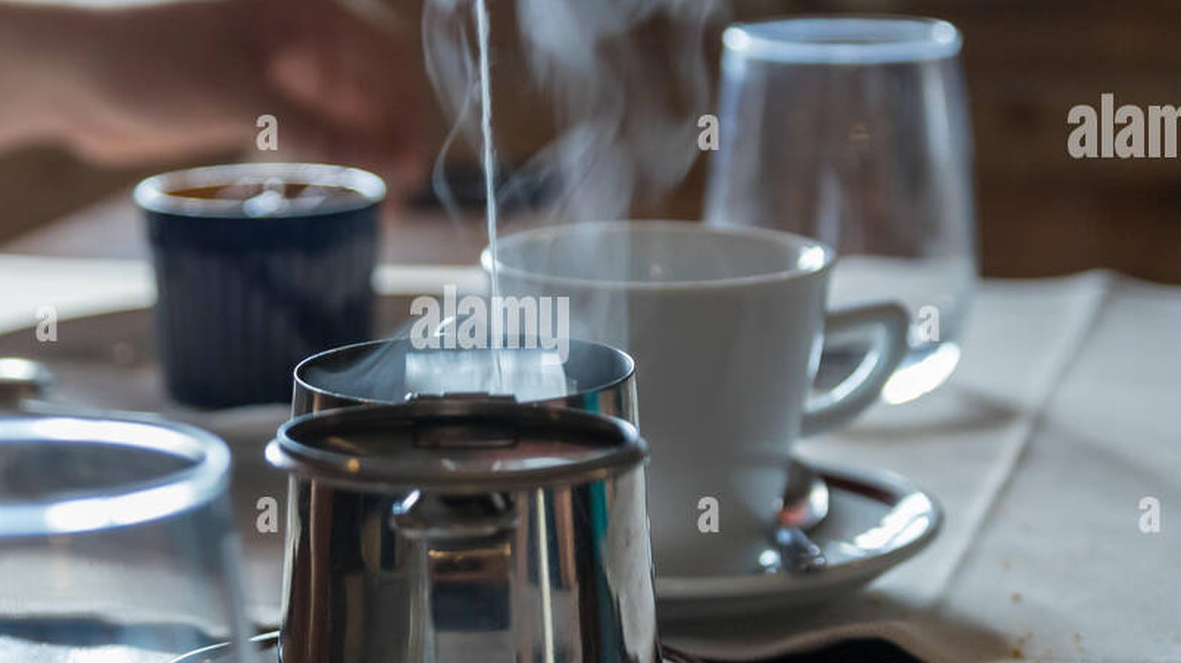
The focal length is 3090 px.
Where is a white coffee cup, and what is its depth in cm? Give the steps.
Pixel: (708, 365)
Endpoints: (616, 224), (769, 563)
Apparent size = √((769 - 616)² + (563 - 224)²) = 372 px
Physical size ≈ 10.2 cm
Depth = focal length · physical size / apparent size = 3090 · 10.2 / 372 = 84.7 cm
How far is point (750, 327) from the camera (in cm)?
83.5
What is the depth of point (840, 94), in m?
1.063
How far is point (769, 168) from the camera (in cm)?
107.6
